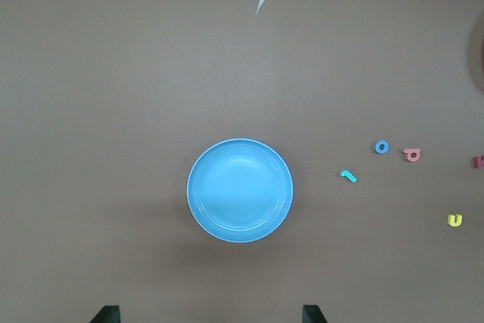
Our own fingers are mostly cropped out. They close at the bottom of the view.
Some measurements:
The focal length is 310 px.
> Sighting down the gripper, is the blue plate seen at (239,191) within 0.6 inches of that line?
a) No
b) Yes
a
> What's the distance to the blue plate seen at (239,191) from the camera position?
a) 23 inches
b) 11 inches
a
